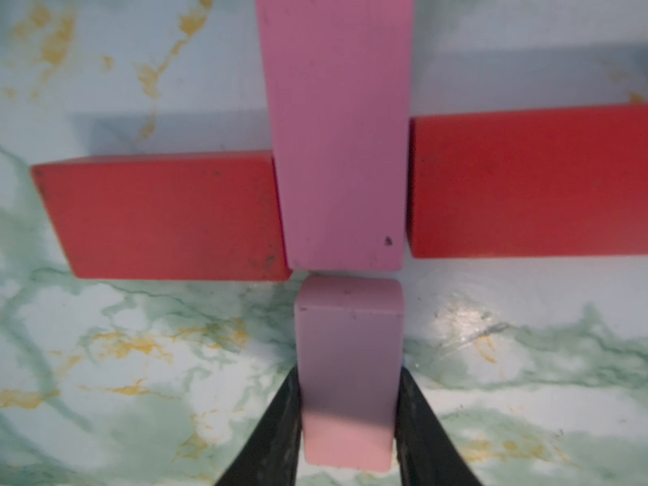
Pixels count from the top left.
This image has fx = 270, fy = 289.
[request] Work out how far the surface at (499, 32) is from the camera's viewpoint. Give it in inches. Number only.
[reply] 2.2
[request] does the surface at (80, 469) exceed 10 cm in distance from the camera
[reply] yes
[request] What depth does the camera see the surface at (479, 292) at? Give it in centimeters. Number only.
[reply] 8.0
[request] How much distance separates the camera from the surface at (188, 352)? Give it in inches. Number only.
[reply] 4.2
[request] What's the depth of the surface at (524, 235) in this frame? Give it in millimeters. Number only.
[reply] 58
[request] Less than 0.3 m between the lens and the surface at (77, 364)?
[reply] yes
